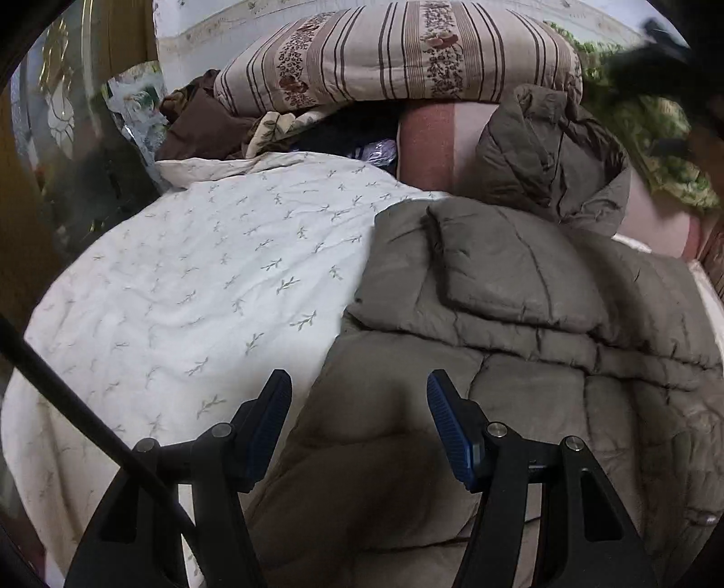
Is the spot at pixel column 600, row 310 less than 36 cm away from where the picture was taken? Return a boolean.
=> true
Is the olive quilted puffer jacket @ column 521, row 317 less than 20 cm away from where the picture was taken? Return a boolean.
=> true
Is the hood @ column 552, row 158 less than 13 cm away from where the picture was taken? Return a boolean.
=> false
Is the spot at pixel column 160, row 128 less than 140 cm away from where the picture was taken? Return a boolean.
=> true
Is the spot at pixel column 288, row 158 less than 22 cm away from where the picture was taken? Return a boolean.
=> false
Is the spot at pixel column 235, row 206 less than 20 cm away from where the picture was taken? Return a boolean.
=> false
